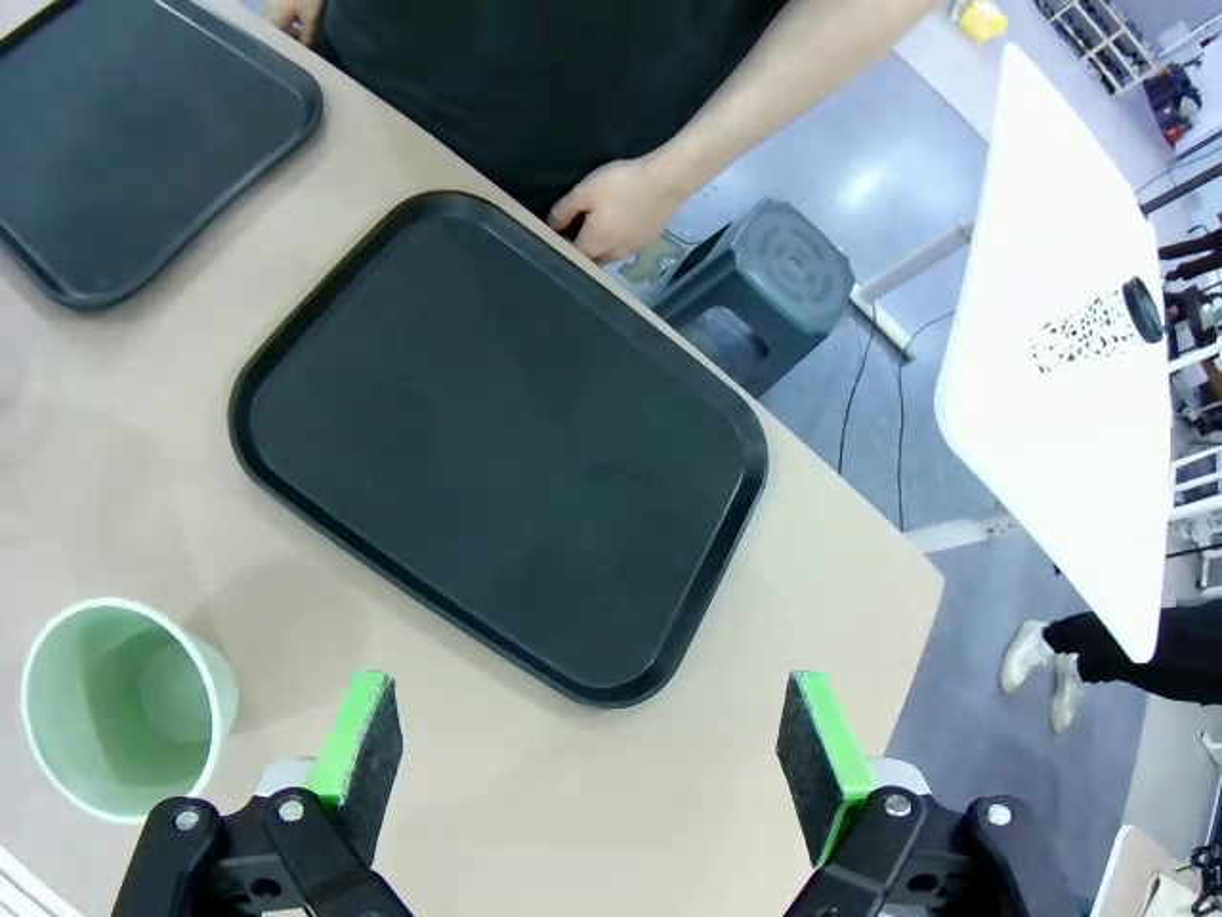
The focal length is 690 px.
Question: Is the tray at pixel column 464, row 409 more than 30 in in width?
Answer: no

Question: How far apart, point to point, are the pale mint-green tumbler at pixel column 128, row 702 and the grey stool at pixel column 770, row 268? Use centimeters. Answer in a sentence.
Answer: The distance separating the pale mint-green tumbler at pixel column 128, row 702 and the grey stool at pixel column 770, row 268 is roughly 119.2 cm.

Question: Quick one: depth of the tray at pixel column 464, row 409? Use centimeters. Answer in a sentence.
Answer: The tray at pixel column 464, row 409 lies at roughly 45.0 cm from the camera.

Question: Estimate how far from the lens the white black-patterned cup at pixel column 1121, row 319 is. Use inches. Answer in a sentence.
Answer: The white black-patterned cup at pixel column 1121, row 319 has a depth from the camera of 24.6 in.

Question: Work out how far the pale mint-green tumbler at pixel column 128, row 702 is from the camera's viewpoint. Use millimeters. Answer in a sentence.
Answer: The depth of the pale mint-green tumbler at pixel column 128, row 702 is 298 mm.

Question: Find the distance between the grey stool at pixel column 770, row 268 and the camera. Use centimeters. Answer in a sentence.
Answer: The grey stool at pixel column 770, row 268 has a depth from the camera of 121.9 cm.

